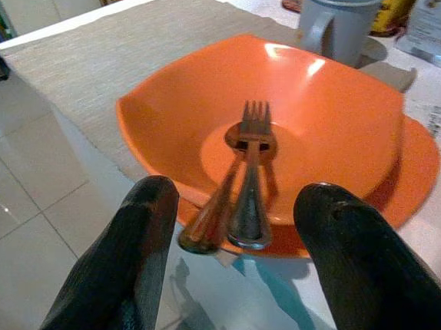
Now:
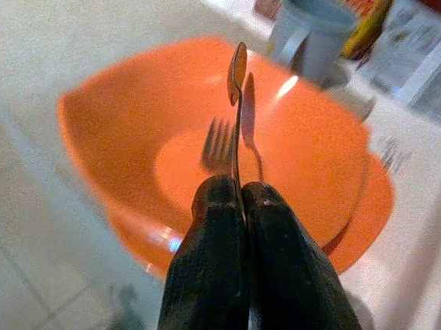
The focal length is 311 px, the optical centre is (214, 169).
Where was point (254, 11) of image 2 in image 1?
[280, 7]
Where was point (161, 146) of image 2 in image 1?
[206, 137]
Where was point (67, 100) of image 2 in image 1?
[122, 105]
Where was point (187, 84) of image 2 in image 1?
[223, 80]
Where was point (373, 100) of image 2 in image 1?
[414, 71]
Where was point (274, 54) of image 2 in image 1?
[302, 42]
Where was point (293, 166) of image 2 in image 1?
[330, 139]
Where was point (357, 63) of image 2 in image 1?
[394, 38]
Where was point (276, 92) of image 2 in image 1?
[306, 74]
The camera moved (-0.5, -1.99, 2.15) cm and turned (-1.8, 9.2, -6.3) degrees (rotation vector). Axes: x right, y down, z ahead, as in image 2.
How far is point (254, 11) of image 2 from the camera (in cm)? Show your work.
Same point in image 1: (280, 7)
Lens distortion: small
Corrected for the turn = (280, 7) rotated by (1.8, -9.2, 6.3) degrees = (247, 4)
Parallax in x = 247 - 254 = -7 px, too small to triangulate
Depth ≈ 46.7 cm
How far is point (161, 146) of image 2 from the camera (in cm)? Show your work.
Same point in image 1: (206, 137)
Lens distortion: small
Corrected for the turn = (206, 137) rotated by (1.8, -9.2, 6.3) degrees = (160, 123)
Parallax in y = 123 - 146 = -23 px
Pixels from centre = 123 - 169 = -46 px
Depth = (focal length × move down - pixels from centre × move ahead) / parallax = (311 × (-1.99) - (-46) × 2.15) / (-23) = (-618.89 - (-98.9)) / (-23) = -519.99 / (-23) = 22.6 cm
